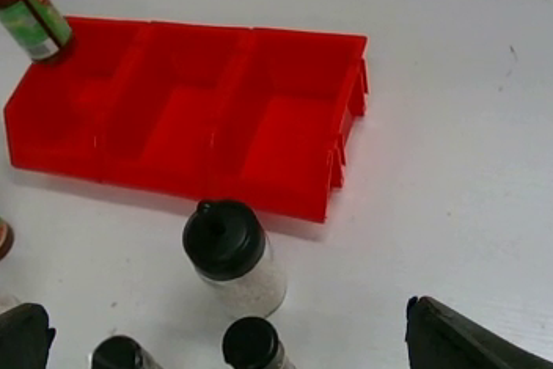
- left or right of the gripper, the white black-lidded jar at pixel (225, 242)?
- left
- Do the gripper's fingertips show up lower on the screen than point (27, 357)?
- no
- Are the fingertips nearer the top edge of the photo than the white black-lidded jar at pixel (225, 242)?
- no
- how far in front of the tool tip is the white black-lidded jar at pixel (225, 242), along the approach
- 21.4 centimetres
